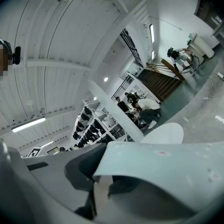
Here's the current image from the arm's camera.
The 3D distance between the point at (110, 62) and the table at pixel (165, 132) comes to 771 centimetres.
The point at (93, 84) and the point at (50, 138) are 449 centimetres apart.
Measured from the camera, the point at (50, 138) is 313 centimetres away.
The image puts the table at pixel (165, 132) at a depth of 51 centimetres.
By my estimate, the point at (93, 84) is 193 centimetres from the camera.
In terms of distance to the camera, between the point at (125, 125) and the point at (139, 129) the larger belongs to the point at (139, 129).
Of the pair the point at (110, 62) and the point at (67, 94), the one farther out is the point at (110, 62).
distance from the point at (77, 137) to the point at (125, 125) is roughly 193 centimetres
